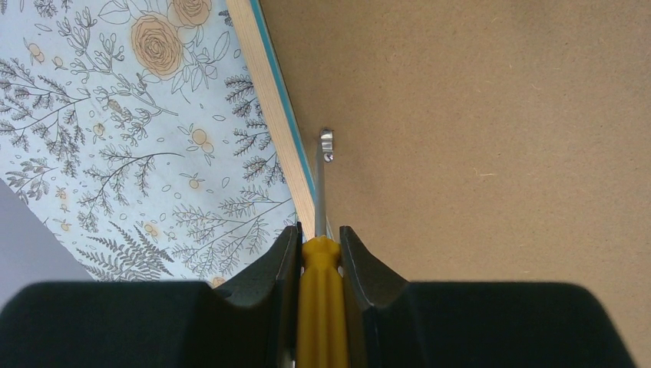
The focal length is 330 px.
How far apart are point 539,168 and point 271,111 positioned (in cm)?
16.3

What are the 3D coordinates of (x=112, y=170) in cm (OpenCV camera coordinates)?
(-18.4, -1.4, 28.1)

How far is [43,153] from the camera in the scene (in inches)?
11.51

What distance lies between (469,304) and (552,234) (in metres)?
0.21

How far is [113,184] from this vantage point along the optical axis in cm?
28.8

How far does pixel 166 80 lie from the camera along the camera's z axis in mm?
230

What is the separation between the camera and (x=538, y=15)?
0.512 feet

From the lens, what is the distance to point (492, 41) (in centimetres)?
16.5

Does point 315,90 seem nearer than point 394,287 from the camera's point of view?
No

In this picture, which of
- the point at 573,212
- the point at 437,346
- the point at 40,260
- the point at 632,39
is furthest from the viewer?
the point at 40,260

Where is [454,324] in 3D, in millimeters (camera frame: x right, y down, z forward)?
(12, 13, 31)

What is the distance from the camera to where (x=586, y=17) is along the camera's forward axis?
0.498ft

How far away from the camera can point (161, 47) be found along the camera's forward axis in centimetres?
22.0

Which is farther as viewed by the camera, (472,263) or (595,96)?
(472,263)

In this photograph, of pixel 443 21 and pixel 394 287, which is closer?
pixel 394 287

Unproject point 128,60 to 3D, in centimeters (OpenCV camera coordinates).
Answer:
(-14.0, -9.0, 23.1)

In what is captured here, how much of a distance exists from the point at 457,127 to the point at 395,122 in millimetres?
35

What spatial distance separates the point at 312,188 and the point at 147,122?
0.14m

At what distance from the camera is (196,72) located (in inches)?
8.75

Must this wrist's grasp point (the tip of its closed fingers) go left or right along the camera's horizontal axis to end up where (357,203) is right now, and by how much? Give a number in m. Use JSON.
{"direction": "right", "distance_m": 0.023}

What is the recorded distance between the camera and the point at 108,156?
27.5 centimetres

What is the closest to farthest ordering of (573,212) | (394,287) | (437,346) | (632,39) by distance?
(437,346), (394,287), (632,39), (573,212)

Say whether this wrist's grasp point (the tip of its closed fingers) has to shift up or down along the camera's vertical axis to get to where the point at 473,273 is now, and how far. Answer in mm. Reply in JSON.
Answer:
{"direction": "down", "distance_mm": 41}

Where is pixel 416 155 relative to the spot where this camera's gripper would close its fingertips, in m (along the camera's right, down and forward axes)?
(0.057, -0.038, 0.052)

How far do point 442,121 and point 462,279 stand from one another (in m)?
0.12

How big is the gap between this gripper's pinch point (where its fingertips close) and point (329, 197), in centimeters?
8.2

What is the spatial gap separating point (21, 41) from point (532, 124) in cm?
35.5
